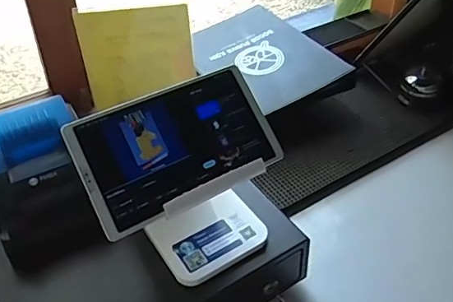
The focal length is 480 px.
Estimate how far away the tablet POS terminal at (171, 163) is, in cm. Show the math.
Endpoints: (143, 96), (221, 273)
True span ~ 21.1 cm
Span in pixels = sqrt((221 - 143)**2 + (273 - 96)**2) = 193 px
Distance = focal length * true span / span in pixels = 480 * 21.1 / 193 = 52.5 cm
